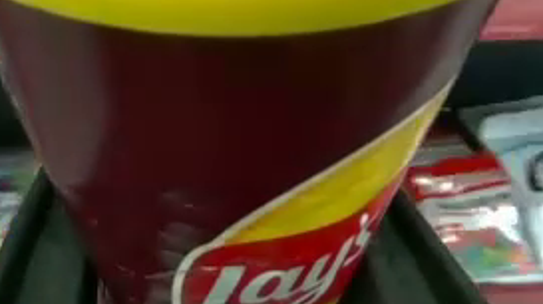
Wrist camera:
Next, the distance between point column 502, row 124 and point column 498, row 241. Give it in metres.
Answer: 0.170 m
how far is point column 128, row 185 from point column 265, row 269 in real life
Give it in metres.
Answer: 0.019 m
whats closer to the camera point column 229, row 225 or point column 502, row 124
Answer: point column 229, row 225
